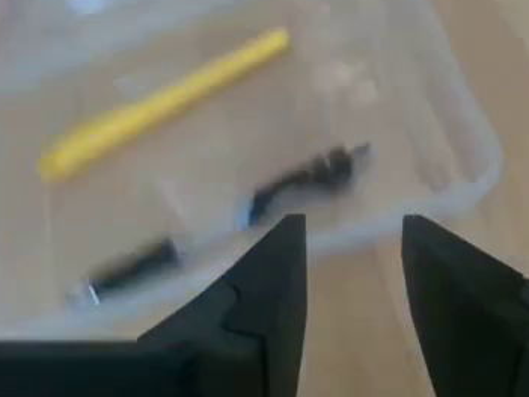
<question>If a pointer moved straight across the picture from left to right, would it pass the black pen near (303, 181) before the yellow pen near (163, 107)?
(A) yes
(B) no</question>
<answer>B</answer>
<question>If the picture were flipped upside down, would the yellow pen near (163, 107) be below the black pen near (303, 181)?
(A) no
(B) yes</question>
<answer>B</answer>
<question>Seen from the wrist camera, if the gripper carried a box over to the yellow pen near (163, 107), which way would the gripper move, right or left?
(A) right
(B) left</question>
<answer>B</answer>
